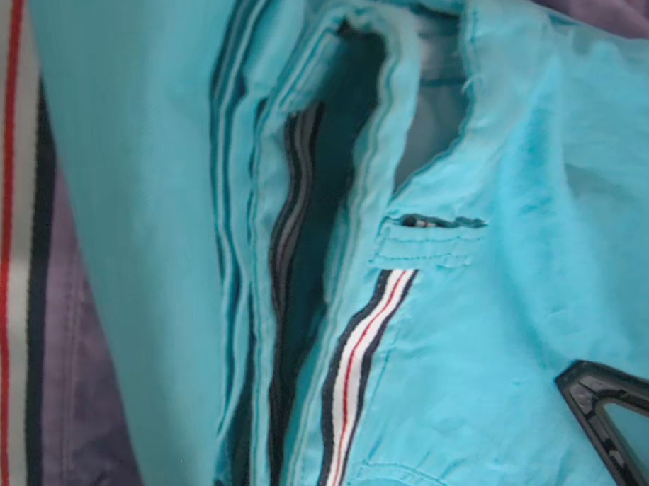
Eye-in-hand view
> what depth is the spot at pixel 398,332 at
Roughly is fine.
170 mm
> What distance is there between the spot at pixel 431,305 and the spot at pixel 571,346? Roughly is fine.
77 mm
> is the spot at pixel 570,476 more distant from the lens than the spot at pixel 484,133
yes
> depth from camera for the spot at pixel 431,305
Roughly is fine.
177 mm
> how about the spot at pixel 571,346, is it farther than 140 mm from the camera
yes
